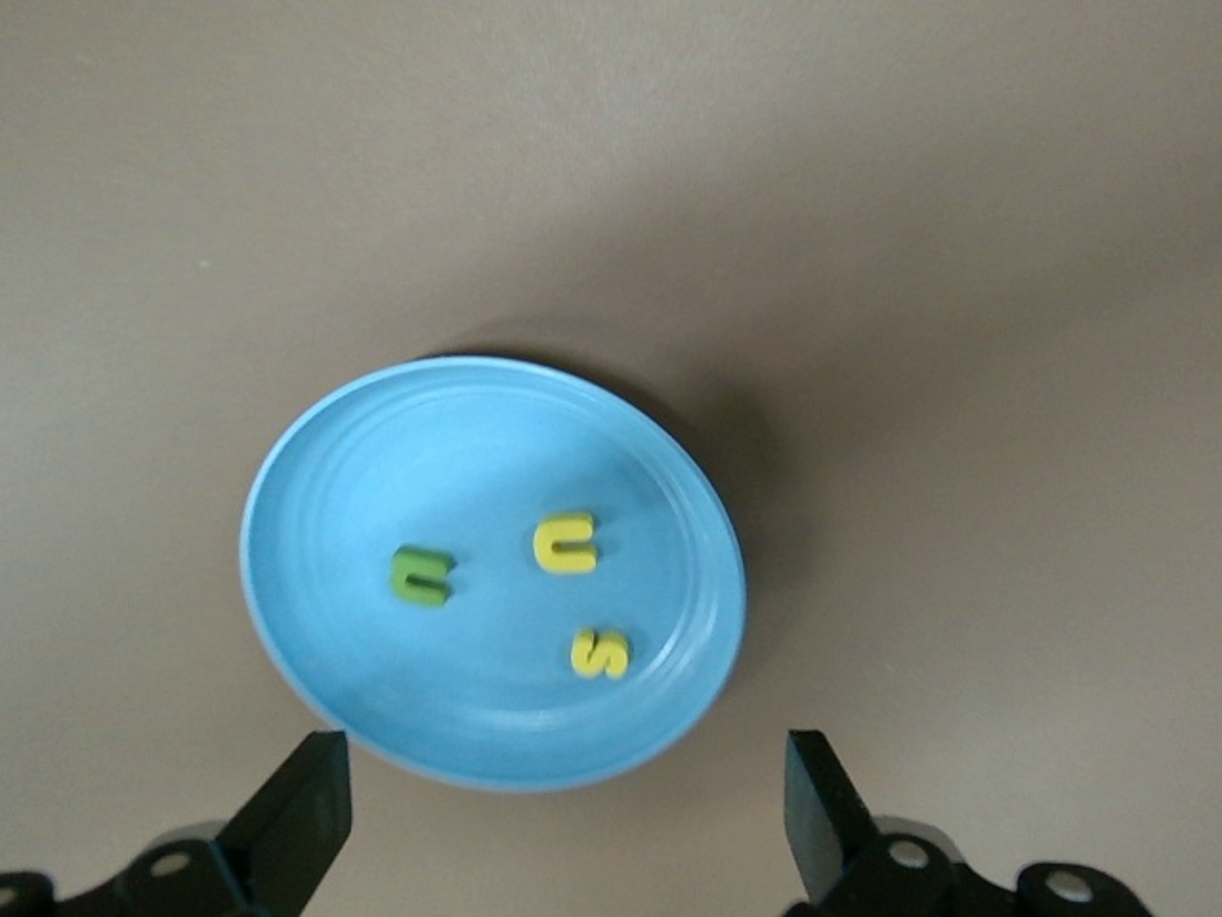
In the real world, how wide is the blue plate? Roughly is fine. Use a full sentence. The real-world width of the blue plate is close to 20 cm.
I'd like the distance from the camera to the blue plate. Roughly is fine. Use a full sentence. The distance between the lens and the blue plate is 29 cm.
